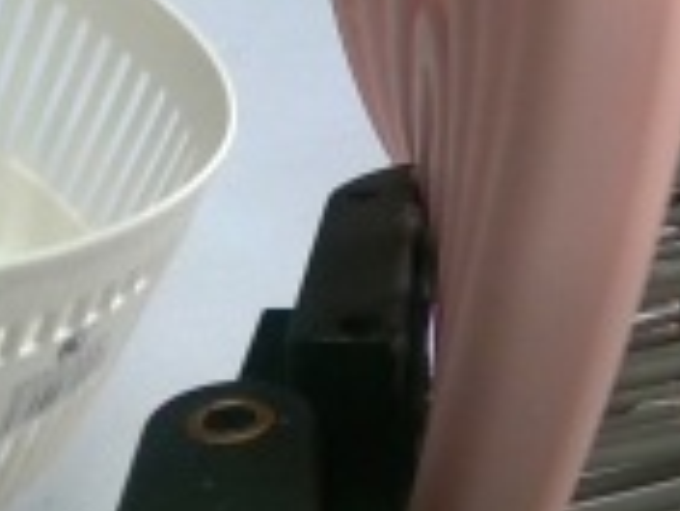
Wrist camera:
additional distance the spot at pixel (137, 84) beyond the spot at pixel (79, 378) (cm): 5
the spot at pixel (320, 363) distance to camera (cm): 8
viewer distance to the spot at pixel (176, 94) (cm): 28
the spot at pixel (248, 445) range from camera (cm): 7
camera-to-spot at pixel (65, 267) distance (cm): 19
